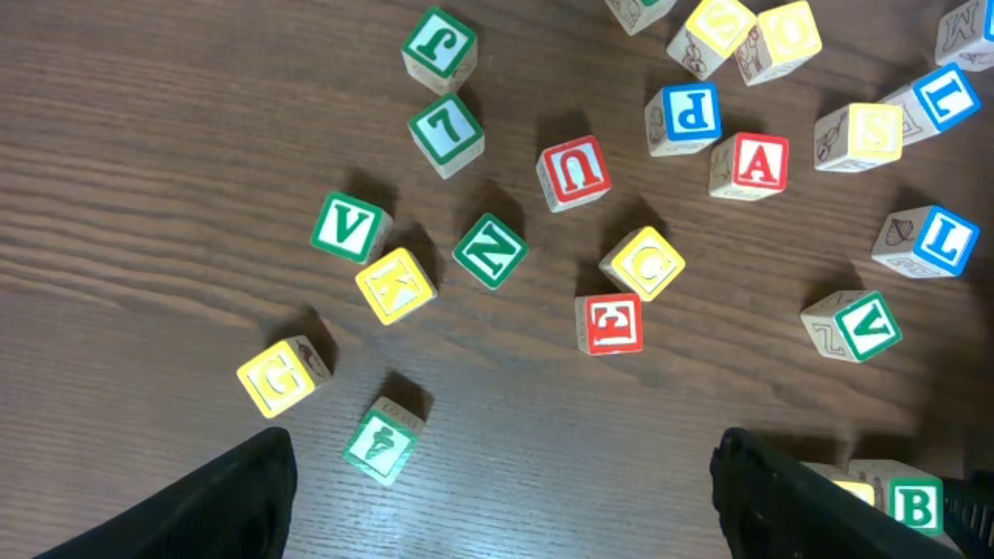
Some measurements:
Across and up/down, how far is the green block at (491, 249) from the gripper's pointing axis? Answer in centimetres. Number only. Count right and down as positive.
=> -0.4, 2.8
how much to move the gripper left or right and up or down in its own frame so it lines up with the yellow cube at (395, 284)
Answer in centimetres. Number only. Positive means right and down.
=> -5.3, 4.3
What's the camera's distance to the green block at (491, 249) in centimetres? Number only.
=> 26.0
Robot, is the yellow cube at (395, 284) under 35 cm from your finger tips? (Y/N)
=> Y
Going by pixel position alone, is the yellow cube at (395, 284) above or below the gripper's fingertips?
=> above
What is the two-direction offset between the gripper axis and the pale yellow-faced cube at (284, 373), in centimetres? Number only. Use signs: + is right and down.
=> -10.8, 8.2
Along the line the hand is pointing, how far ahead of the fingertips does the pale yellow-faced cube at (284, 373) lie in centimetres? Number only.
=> 13.6
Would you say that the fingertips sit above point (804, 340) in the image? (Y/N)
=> N
